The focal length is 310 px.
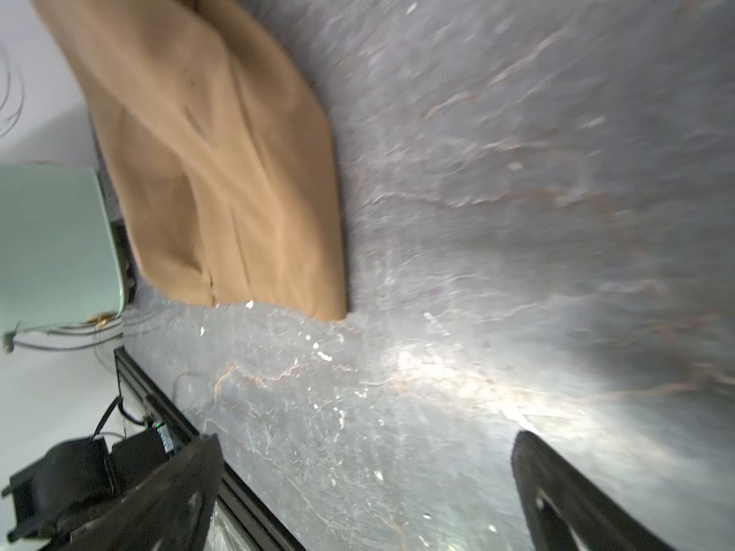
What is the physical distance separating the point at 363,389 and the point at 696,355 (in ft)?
0.503

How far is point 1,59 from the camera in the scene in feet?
1.624

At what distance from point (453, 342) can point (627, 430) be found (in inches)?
2.77

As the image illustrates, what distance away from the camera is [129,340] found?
57.2cm

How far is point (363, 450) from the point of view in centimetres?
20.4

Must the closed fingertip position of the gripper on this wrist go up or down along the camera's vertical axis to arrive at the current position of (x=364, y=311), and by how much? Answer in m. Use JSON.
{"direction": "up", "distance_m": 0.030}

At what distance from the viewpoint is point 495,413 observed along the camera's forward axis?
145 millimetres

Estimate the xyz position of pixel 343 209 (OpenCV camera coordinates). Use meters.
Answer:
(-0.015, -0.038, 0.190)

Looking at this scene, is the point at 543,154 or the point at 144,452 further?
the point at 144,452

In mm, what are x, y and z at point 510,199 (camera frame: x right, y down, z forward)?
(60, -30, 131)

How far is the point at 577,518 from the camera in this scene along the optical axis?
68 mm

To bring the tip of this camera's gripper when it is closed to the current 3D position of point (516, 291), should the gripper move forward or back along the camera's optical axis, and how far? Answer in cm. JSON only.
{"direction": "forward", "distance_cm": 3.8}

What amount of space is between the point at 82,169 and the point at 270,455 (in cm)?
54.1

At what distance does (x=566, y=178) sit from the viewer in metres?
0.118

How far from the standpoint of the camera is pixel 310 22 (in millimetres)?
192

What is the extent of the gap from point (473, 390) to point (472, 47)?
0.146m

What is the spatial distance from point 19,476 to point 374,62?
536 millimetres

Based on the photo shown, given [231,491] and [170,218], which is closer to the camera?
[170,218]

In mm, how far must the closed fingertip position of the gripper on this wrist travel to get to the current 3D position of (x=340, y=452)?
142

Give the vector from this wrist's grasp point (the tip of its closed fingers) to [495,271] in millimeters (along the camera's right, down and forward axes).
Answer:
(57, -52, 43)

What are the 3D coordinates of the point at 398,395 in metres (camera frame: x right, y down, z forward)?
(0.018, 0.065, 0.181)

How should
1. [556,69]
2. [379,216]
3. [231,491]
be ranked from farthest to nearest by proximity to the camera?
[231,491], [379,216], [556,69]

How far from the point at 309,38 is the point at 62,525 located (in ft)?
1.661

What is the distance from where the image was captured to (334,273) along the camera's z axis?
18.7cm

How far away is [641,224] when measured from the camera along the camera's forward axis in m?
0.106

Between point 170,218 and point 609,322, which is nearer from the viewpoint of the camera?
point 609,322

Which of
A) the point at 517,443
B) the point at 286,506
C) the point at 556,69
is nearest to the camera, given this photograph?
the point at 517,443
